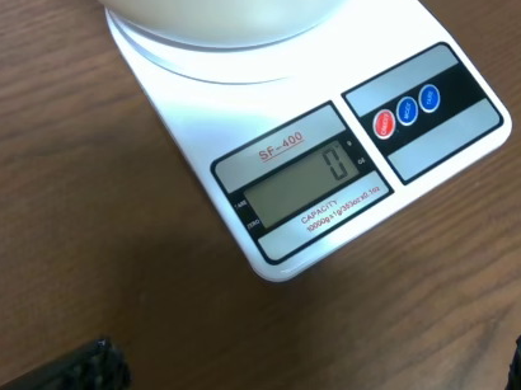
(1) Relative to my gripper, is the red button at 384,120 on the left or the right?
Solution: right
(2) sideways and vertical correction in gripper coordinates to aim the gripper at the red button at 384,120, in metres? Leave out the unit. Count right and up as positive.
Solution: [0.031, 0.028]
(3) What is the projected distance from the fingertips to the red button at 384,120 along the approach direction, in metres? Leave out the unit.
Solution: 0.133
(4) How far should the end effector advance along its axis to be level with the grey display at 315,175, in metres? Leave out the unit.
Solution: 0.110
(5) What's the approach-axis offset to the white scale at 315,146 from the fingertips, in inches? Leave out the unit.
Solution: 4.7
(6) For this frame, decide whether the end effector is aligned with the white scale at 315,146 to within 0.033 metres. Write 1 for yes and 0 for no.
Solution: 1
